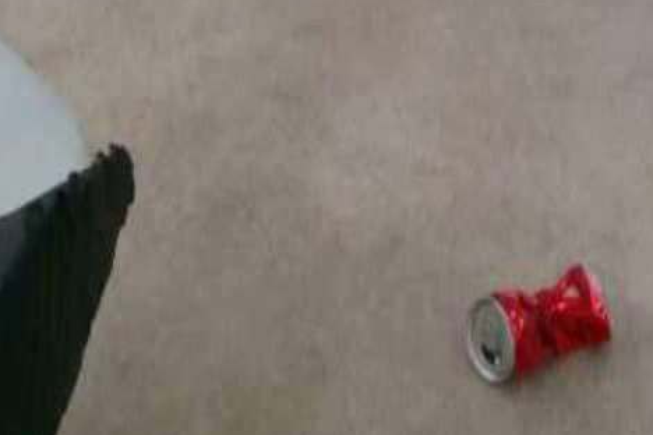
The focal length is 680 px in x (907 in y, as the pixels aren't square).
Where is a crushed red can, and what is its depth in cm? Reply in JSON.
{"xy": [537, 322], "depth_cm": 56.9}
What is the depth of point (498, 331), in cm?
57.0
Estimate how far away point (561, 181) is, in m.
0.77
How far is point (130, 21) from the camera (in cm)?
103.7
